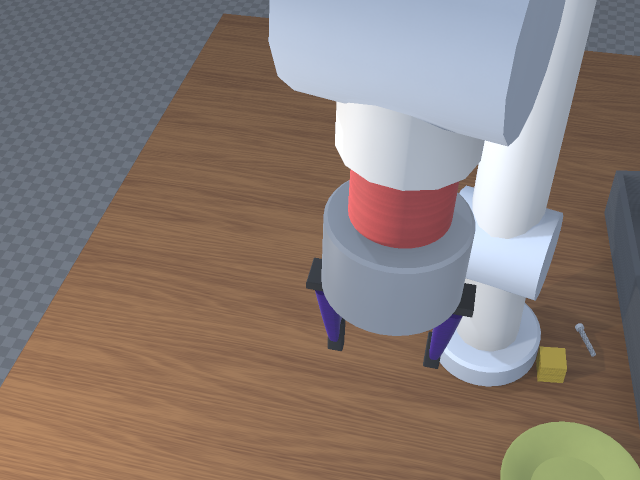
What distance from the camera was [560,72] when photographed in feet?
2.276

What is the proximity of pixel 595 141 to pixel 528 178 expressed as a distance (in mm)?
498

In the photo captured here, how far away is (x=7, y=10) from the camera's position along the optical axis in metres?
2.770

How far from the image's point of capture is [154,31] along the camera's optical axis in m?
2.643

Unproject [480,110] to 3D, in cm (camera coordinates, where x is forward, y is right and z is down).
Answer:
(31.8, 6.1, -4.9)

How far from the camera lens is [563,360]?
91.9 centimetres

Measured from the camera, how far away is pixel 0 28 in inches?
106.22

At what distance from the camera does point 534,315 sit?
0.955 metres

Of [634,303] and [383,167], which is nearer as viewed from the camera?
[383,167]

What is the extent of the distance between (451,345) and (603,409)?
0.175 m

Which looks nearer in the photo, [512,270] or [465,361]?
[512,270]

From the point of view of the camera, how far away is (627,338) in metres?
0.956

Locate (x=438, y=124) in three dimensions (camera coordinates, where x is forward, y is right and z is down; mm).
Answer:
(345, 49, -47)

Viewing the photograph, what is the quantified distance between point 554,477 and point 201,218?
1.829ft

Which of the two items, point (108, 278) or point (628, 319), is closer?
point (628, 319)

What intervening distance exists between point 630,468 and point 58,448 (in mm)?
596

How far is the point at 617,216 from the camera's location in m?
1.032
